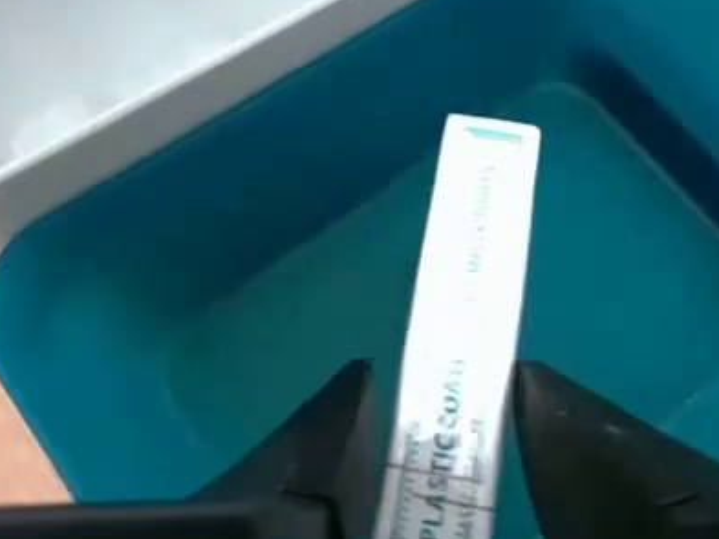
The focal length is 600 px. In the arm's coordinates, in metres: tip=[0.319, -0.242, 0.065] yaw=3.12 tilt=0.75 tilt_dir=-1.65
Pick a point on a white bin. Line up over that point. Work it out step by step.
White bin: at (17, 66)
Where the gripper would land: (450, 384)
Offset right in the picture ≈ -0.128 m
Offset up in the picture ≈ 0.109 m
Picture right, in the arm's axes = (cos(yaw), sin(yaw)) = (cos(3.12), sin(3.12)) = (-1.000, 0.022)
Picture up, in the arm's axes = (-sin(yaw), cos(yaw)) = (-0.022, -1.000)
Move = offset right × picture right + offset up × picture up = -0.128 × (-1.000, 0.022) + 0.109 × (-0.022, -1.000) = (0.126, -0.112) m
New position = tip + move = (0.319, -0.242) + (0.126, -0.112) = (0.445, -0.354) m
Distance to move = √(0.126² + (-0.112)²) = 0.169 m
Lined up already (within 0.02 m)? 0.169 ≥ 0.02, so no
